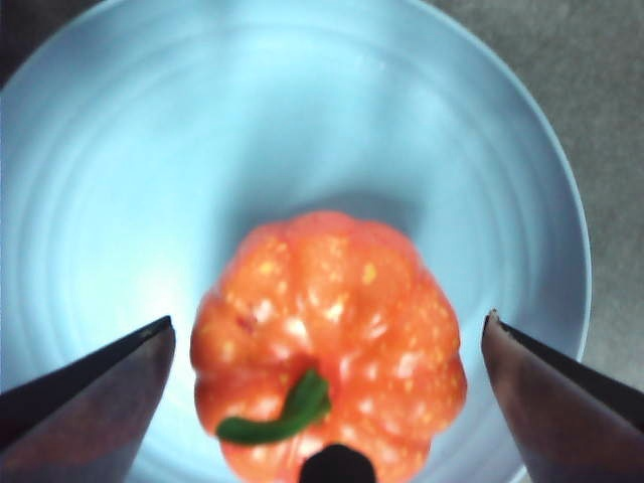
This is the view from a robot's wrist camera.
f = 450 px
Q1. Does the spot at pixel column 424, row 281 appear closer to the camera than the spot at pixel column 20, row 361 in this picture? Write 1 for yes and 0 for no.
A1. 1

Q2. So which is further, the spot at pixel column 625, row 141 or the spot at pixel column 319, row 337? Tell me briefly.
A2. The spot at pixel column 625, row 141.

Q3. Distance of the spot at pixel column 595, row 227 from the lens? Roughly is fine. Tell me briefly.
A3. About 17 centimeters.

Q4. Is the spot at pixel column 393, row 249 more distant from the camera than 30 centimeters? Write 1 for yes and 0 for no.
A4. 0

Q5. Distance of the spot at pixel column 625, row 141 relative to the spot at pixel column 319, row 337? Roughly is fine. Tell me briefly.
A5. 14 centimeters

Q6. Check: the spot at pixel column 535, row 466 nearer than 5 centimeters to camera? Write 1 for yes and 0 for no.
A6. 0

